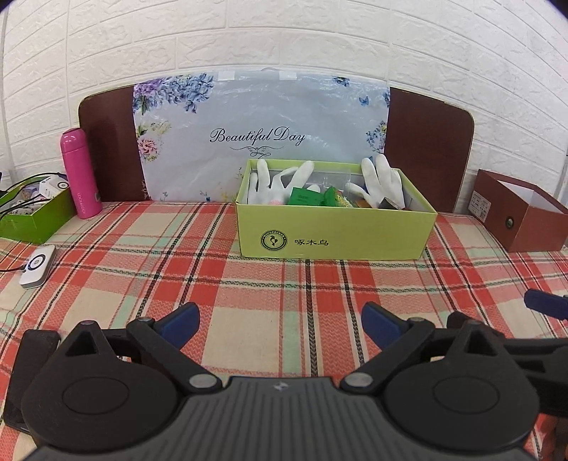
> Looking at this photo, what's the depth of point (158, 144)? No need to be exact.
The estimated depth of point (158, 144) from the camera is 45 cm.
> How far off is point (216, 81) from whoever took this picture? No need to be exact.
The range from the camera to point (216, 81) is 39 cm.
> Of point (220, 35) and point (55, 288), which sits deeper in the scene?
From the camera's viewpoint, the farther of point (220, 35) and point (55, 288) is point (220, 35).
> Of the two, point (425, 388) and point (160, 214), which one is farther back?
Of point (425, 388) and point (160, 214), the one farther from the camera is point (160, 214).
